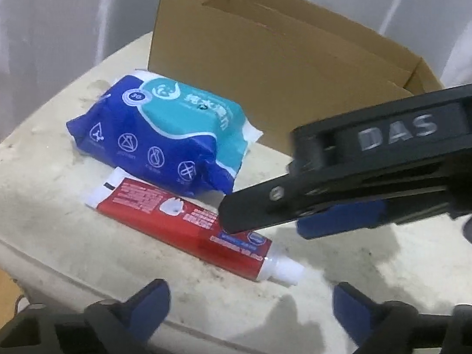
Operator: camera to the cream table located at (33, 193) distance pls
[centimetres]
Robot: Depth: 19.4 centimetres.
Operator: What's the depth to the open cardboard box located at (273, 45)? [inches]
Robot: That's 9.5 inches.
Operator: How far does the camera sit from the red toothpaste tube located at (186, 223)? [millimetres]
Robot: It's about 209 millimetres away.
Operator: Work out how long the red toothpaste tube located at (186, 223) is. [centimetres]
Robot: Roughly 15.3 centimetres.
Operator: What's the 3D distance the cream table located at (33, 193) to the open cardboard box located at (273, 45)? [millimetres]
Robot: Around 217 millimetres, point to point.
